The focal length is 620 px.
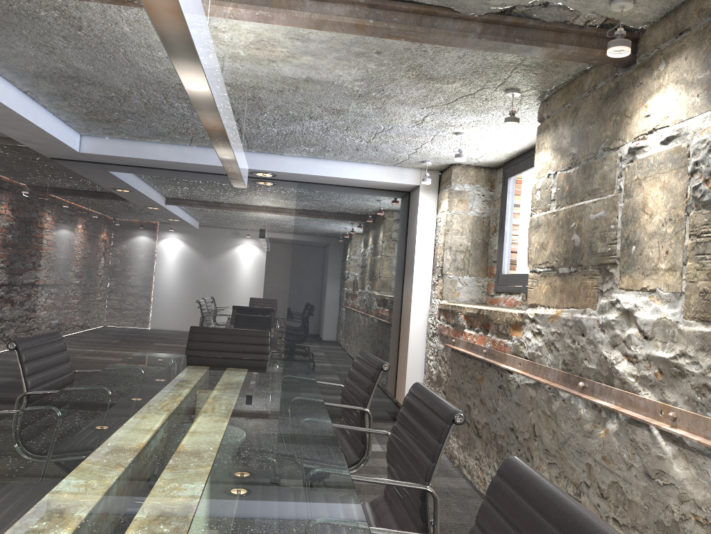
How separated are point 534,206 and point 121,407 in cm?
214

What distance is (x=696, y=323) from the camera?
72.1 inches

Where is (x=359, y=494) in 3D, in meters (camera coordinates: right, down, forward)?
(0.02, 1.25, 3.39)

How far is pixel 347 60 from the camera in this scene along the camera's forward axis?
2.78 metres

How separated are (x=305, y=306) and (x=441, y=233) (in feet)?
4.44

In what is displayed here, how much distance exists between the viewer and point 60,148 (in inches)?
183

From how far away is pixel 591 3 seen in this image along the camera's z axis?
81.8 inches

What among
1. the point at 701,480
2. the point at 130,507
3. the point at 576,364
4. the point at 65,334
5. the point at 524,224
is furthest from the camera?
the point at 65,334

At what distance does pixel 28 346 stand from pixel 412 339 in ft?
10.3

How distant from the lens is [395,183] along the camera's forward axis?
5056 millimetres

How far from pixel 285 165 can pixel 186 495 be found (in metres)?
3.95

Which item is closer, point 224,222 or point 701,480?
point 701,480

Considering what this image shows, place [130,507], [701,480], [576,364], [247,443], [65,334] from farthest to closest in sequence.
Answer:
1. [65,334]
2. [576,364]
3. [701,480]
4. [247,443]
5. [130,507]

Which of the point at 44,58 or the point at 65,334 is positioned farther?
the point at 65,334

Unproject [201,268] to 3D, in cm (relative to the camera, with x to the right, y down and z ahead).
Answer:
(-131, 1, 524)

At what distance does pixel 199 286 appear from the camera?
206 inches

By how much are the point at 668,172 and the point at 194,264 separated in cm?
402

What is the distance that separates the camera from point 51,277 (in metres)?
5.09

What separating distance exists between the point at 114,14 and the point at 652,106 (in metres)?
2.08

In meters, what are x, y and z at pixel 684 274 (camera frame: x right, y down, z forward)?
(1.02, 0.02, 1.91)

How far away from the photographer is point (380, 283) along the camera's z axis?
212 inches

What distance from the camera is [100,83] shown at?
134 inches

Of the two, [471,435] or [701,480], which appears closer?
[701,480]
